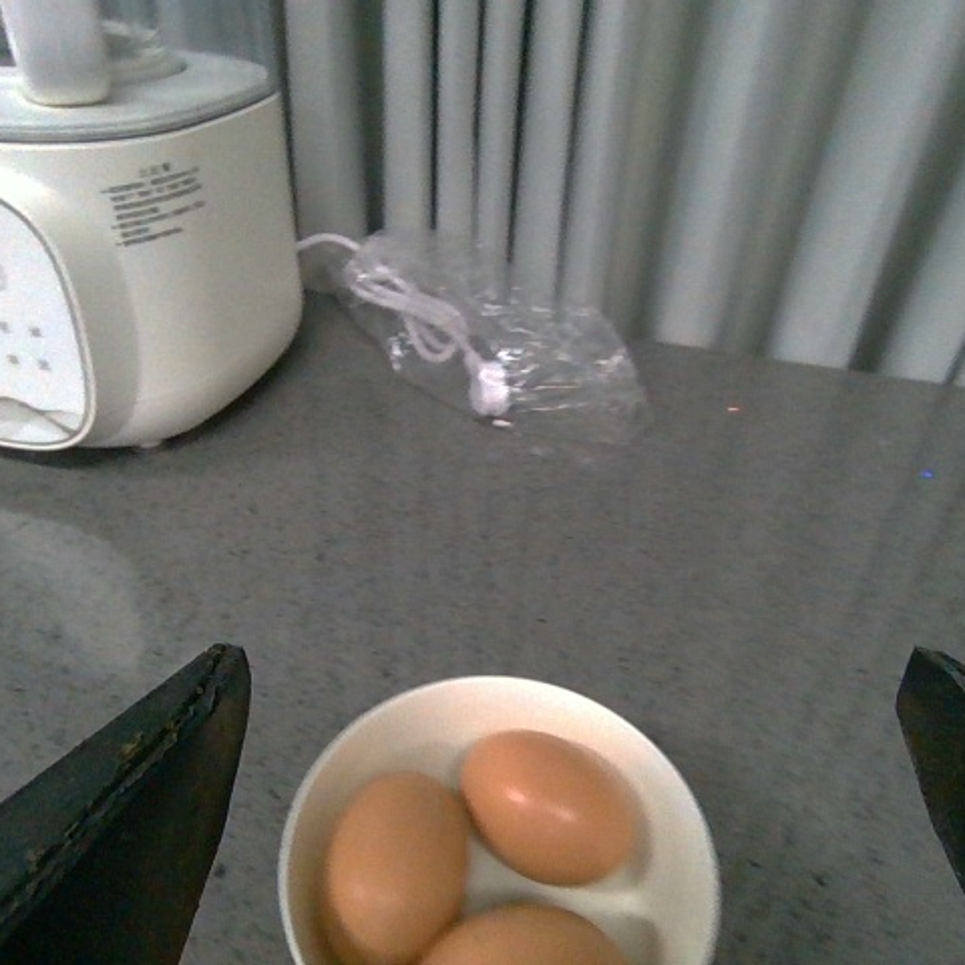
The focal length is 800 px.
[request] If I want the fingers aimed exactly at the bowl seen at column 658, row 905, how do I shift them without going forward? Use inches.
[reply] right by 1.5 inches, then down by 6.0 inches
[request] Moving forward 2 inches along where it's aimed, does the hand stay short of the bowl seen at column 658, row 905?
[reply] yes
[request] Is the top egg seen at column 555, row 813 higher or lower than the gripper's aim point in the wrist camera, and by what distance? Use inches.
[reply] down by 5.2 inches
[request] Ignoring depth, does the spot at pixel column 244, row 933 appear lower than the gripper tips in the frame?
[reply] yes
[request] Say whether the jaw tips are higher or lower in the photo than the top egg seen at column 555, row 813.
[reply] higher
